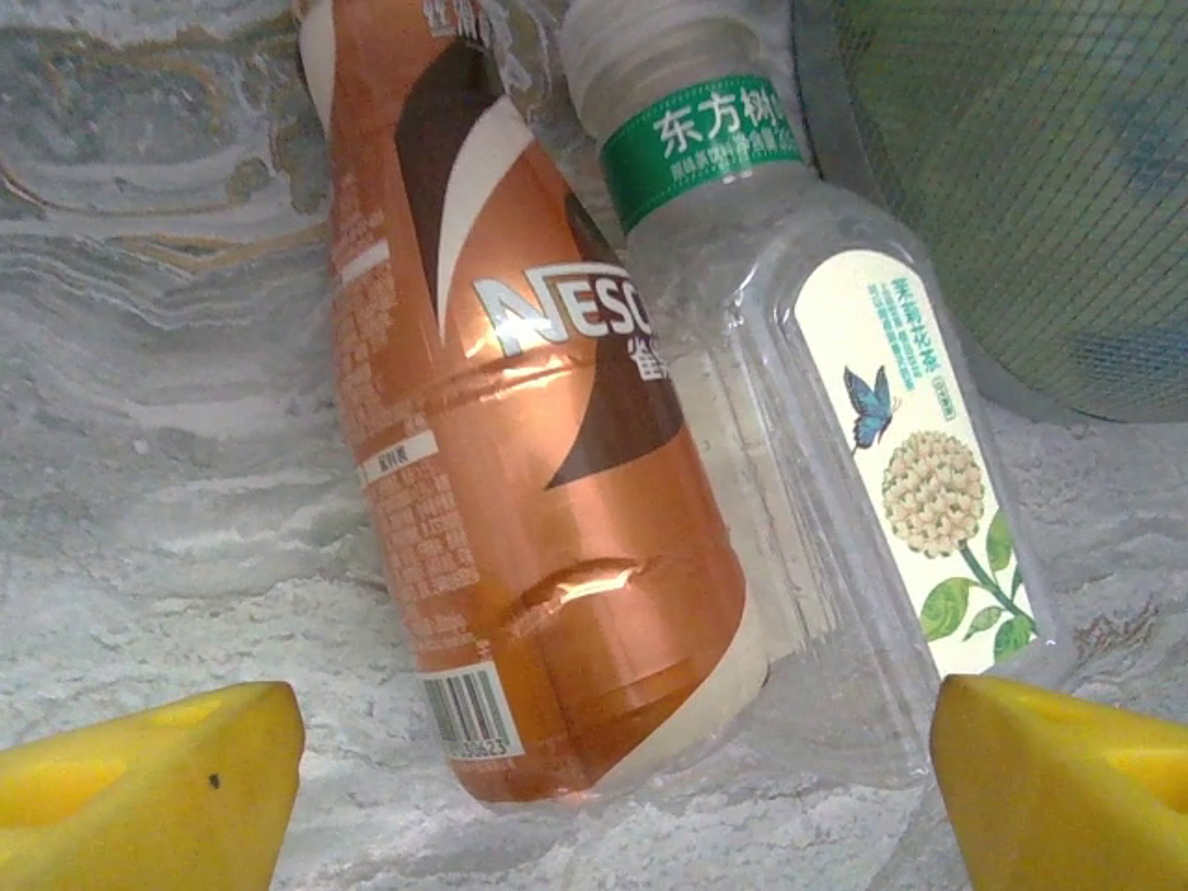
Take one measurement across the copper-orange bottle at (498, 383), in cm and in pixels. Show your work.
Real size ≈ 4.9 cm
Edges: (346, 435), (652, 332)
Size in pixels = √((652 - 346)² + (435 - 332)²) = 323 px
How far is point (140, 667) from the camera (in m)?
0.13
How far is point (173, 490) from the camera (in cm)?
13.7
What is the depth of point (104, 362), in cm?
13.3
